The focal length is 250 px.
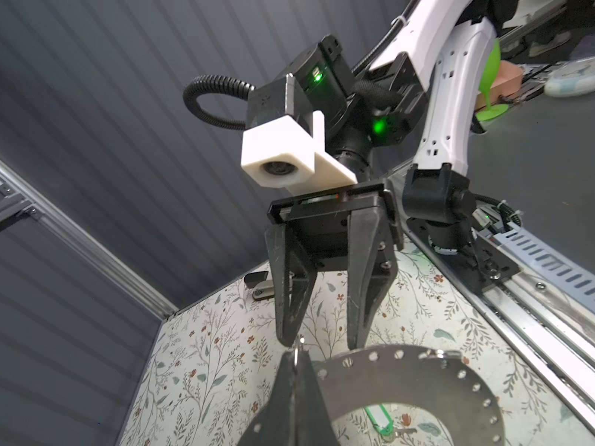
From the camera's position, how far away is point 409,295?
16.52 inches

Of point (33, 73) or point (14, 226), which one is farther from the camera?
point (14, 226)

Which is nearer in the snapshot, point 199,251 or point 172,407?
point 172,407

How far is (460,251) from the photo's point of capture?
1.360 feet

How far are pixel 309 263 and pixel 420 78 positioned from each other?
0.221 m

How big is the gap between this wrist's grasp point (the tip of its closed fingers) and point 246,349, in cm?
47.5

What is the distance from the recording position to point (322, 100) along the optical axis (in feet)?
0.693

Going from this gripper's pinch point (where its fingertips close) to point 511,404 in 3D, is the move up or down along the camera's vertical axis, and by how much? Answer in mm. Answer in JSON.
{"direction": "down", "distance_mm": 132}

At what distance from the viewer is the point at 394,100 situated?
23.9cm

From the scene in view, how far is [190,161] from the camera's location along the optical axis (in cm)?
61.8

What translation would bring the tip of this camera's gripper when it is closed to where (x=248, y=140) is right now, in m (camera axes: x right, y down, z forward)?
(-0.023, -0.091, 0.037)

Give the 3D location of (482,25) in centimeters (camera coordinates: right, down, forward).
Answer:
(24.2, -24.2, 33.1)

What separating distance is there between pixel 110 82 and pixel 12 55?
0.554 ft

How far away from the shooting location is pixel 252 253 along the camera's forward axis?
0.773 metres

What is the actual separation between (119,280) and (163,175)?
33.6 centimetres

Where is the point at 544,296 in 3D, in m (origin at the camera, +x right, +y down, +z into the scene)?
(0.318, 0.088, 0.326)

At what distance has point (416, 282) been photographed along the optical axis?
43.1 centimetres

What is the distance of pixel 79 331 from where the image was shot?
572mm

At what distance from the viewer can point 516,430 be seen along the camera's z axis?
0.258m

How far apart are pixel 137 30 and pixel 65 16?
12.3 cm

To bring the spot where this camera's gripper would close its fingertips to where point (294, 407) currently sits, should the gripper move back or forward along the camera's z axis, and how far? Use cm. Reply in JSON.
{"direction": "back", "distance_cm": 2.6}

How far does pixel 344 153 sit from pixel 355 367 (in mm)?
169

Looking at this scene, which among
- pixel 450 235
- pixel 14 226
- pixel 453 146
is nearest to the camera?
pixel 453 146

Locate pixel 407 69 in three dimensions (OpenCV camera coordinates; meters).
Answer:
(0.111, -0.145, 0.254)

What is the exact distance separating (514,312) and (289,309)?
334 mm

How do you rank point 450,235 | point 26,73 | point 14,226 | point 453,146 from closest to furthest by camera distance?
point 453,146, point 450,235, point 26,73, point 14,226
